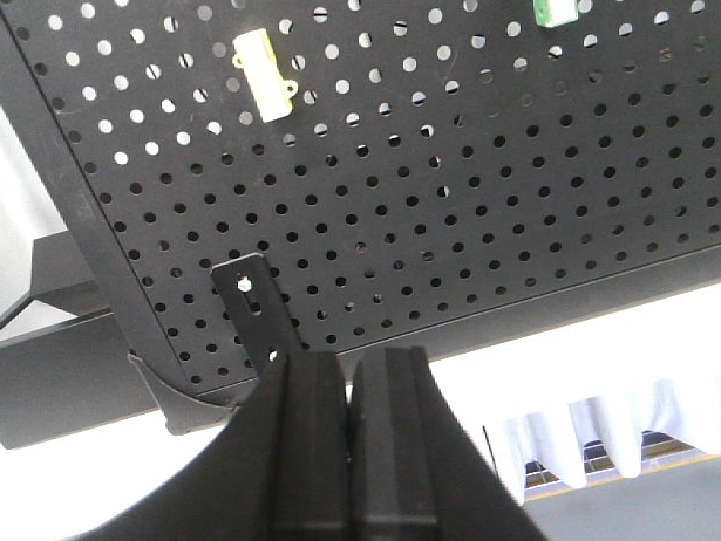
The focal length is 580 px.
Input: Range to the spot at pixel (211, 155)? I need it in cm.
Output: 26.8 cm
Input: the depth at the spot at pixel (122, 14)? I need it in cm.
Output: 24.2 cm
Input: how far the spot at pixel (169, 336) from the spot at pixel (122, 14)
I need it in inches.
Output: 6.3 in
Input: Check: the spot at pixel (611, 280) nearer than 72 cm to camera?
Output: yes
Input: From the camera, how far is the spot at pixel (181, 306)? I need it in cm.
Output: 30.2 cm
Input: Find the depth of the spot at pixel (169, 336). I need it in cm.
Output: 31.0 cm
